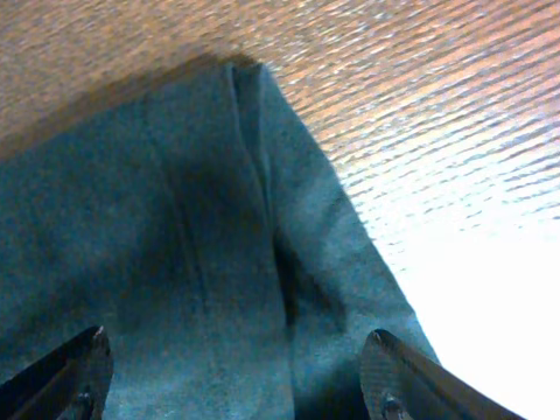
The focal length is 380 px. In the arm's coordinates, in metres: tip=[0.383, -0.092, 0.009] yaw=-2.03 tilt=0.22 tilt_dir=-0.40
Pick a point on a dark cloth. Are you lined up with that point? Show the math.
Dark cloth: pixel (167, 229)
Where the gripper would land: (236, 308)
Offset right in the picture ~ -0.021 m
Offset up in the picture ~ 0.024 m
Picture right, in the arm's axes = (cos(yaw), sin(yaw)) = (cos(-2.03), sin(-2.03)) = (-0.443, -0.896)
Picture up, in the arm's axes = (-sin(yaw), cos(yaw)) = (0.896, -0.443)
Move = offset right * picture right + offset up * picture up = -0.021 * (-0.443, -0.896) + 0.024 * (0.896, -0.443) = (0.031, 0.008) m
New position = tip + move = (0.383, -0.092) + (0.031, 0.008) = (0.414, -0.084) m
Length of the move = sqrt(0.031**2 + 0.008**2) = 0.032 m
Lined up (within 0.02 m)? 0.032 >= 0.02, so no
